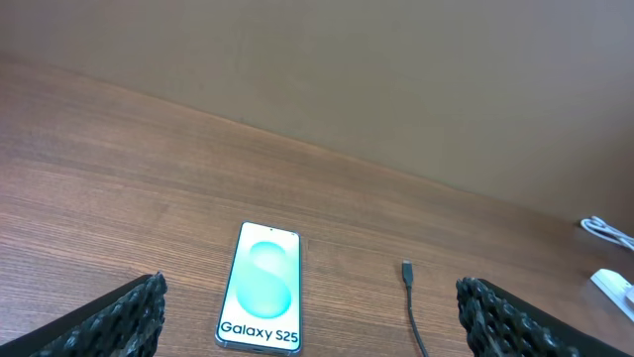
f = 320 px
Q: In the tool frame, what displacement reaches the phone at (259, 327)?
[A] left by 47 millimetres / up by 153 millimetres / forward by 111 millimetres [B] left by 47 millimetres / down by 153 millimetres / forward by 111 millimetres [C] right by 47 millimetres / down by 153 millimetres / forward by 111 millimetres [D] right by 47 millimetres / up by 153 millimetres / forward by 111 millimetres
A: [B]
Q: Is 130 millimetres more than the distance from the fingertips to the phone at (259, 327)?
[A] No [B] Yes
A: [A]
